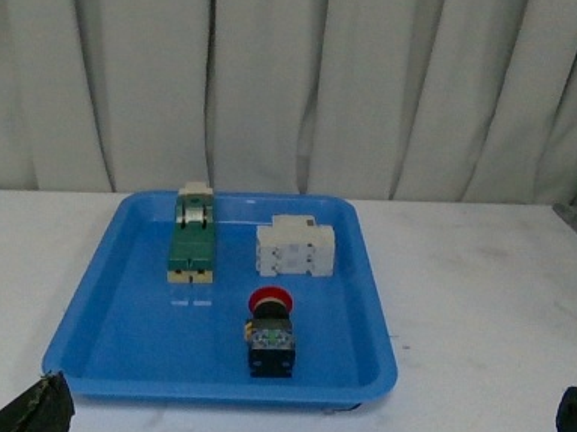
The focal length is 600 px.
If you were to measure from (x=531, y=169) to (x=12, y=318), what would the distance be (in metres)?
0.601

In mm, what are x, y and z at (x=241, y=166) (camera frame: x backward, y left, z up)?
(-736, 58, 60)

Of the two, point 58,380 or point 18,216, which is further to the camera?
point 18,216

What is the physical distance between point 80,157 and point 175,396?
409 millimetres

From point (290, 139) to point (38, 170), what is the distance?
313mm

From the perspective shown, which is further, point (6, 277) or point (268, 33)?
point (268, 33)

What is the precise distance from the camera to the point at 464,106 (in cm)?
70.5

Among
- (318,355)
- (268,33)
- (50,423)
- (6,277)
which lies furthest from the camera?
(268,33)

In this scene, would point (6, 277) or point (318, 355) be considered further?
point (6, 277)

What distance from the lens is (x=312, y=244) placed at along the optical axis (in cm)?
59.1

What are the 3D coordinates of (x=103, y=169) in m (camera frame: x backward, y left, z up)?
(-0.736, 0.230, 0.058)

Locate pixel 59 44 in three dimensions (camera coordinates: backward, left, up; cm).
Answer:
(-65.8, 25.2, 18.9)

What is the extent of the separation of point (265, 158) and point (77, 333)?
0.342 metres

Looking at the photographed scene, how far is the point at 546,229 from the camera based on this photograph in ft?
2.395

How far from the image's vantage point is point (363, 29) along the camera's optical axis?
658 millimetres

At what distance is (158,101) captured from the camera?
697 mm

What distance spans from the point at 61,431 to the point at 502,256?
63.1cm

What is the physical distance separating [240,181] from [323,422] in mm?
377

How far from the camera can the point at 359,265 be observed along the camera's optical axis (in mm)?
576

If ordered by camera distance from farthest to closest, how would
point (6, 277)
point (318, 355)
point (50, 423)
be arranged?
point (6, 277)
point (318, 355)
point (50, 423)

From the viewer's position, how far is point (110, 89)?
685 millimetres

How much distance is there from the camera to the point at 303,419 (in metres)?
0.434

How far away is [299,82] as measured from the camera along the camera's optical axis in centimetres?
68.0
